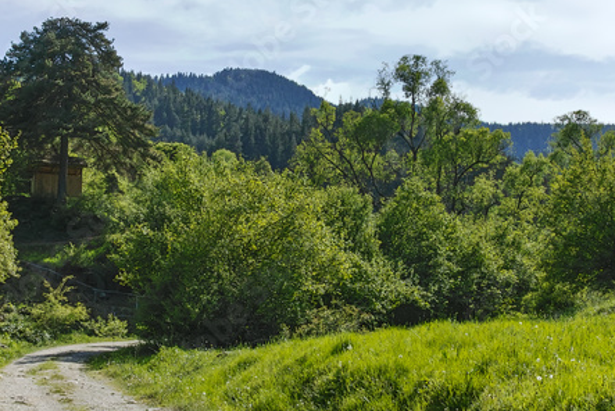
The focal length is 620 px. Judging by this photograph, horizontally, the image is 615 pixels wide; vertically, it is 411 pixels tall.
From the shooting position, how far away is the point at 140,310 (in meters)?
27.7

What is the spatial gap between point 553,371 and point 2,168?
739 inches

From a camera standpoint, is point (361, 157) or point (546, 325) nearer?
point (546, 325)

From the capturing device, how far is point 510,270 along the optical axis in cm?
3547

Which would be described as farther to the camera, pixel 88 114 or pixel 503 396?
pixel 88 114

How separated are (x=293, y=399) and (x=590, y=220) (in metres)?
23.3

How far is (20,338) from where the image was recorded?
38.6 meters

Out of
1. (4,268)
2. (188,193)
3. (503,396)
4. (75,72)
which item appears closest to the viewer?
(503,396)

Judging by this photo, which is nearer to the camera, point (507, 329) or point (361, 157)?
point (507, 329)

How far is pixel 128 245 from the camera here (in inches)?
1206

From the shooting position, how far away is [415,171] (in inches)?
1939

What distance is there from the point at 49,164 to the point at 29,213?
15.9 ft

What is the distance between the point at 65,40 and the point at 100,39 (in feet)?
8.41

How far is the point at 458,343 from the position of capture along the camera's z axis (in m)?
11.8

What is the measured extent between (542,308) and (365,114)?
96.4ft

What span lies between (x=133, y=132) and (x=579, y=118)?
50.4 meters

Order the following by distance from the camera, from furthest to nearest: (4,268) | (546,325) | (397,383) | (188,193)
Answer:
(188,193), (4,268), (546,325), (397,383)

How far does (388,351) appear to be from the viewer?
41.0 ft

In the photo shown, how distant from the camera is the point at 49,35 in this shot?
51.9m

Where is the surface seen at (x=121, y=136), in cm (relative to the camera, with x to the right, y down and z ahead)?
(-1485, -517, 5393)

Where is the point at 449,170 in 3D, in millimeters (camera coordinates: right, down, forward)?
(12904, -2991, 55948)

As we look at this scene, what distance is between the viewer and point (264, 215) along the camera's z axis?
2757cm

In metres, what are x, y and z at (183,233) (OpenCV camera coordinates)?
(-5.25, 1.39, 27.76)
